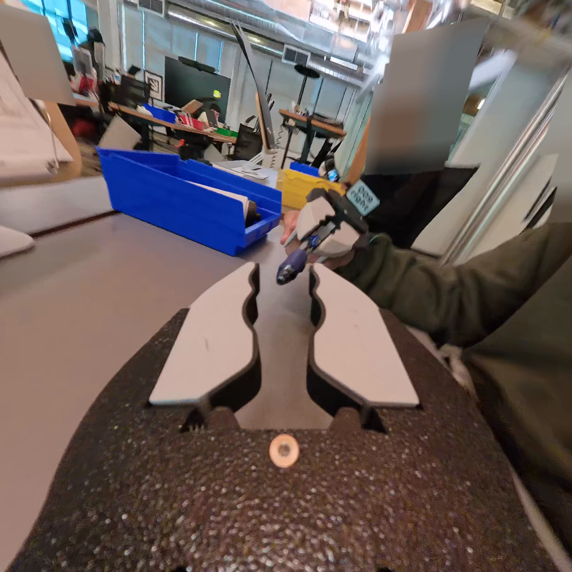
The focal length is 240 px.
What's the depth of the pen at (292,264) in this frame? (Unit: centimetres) The depth is 17.1 cm.
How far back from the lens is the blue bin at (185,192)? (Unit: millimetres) 390 mm.
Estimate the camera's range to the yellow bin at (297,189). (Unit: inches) Maybe 32.0 in.
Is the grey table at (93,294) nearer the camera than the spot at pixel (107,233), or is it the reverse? The grey table at (93,294) sits closer.
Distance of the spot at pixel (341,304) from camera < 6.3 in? Yes.
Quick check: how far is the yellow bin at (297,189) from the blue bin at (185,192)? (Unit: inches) Looks like 19.7 in.
